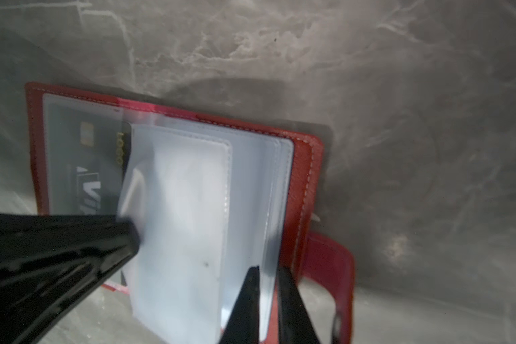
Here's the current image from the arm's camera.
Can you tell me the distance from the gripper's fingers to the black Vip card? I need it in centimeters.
11.4 cm
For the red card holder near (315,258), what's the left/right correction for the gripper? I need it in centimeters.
2.3 cm right
